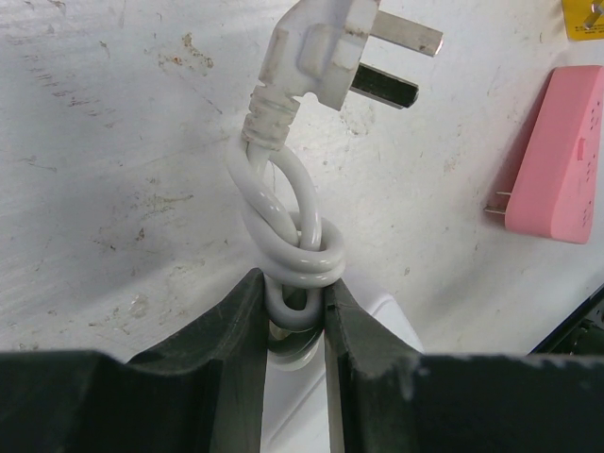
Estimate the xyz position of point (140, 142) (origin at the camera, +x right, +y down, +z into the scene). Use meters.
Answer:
(-0.063, -0.032, 0.159)

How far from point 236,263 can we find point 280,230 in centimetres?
8.5

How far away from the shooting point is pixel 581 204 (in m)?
0.313

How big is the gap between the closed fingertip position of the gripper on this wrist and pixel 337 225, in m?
0.084

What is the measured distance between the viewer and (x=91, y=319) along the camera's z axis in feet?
0.548

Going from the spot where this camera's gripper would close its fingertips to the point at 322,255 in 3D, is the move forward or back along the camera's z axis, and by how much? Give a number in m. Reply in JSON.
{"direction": "back", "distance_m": 0.029}

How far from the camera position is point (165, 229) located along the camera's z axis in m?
0.174

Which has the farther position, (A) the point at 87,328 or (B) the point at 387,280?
(B) the point at 387,280

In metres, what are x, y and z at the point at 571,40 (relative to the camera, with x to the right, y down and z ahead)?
(0.208, -0.144, 0.309)

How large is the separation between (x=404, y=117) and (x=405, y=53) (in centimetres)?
3.4

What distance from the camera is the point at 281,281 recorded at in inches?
4.78

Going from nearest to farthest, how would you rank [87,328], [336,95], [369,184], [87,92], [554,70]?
[336,95], [87,92], [87,328], [369,184], [554,70]

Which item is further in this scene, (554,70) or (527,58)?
(554,70)

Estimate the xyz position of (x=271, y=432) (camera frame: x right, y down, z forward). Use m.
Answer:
(-0.011, 0.075, 0.146)

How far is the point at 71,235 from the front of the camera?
0.508ft

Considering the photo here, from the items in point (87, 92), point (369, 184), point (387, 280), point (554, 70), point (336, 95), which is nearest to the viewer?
point (336, 95)

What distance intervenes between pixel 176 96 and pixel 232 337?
0.112 metres

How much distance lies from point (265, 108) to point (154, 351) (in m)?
0.065

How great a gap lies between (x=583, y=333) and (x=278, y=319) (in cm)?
48.6

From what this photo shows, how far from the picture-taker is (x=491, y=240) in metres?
0.322

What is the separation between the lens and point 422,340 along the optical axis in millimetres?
305

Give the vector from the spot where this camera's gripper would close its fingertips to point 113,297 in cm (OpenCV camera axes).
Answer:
(-7.6, 1.1, 2.1)

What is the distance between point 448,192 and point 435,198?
0.044ft

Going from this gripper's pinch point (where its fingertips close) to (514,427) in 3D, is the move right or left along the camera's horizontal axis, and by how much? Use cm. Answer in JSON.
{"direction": "right", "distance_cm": 1.8}

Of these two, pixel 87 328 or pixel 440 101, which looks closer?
pixel 87 328

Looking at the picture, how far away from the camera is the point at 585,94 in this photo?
0.291m

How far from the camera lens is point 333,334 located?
0.098 meters
